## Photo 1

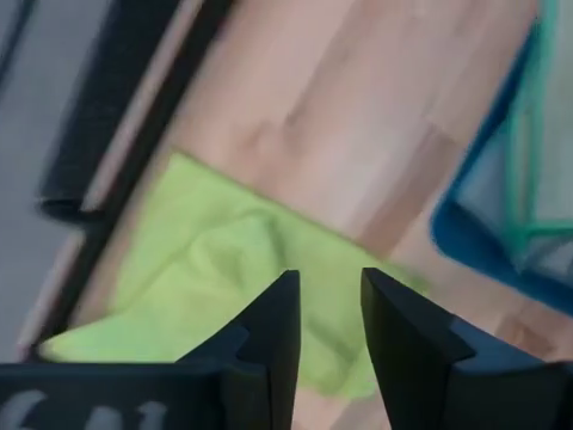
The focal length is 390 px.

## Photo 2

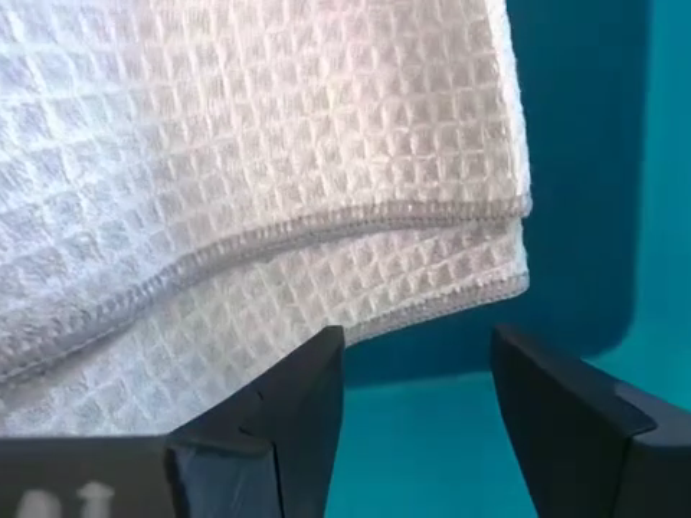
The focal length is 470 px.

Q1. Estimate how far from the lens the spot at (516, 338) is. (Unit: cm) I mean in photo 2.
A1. 9.3 cm

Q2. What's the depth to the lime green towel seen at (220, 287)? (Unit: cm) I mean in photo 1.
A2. 35.0 cm

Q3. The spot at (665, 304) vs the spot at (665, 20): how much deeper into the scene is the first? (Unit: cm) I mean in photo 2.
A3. 2.2 cm

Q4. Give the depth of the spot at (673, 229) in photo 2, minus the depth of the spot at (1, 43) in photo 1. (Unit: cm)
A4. -143.9 cm

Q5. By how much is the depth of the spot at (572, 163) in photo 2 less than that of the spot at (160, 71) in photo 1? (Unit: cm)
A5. 19.7 cm

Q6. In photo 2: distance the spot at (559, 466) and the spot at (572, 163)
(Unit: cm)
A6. 10.3 cm

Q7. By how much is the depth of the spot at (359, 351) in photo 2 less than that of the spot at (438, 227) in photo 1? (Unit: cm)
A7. 7.7 cm

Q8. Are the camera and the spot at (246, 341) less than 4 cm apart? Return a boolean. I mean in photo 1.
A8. false

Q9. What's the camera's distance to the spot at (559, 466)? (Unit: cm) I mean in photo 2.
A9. 7.3 cm

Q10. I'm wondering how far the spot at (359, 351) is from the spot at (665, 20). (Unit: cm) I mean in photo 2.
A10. 13.9 cm

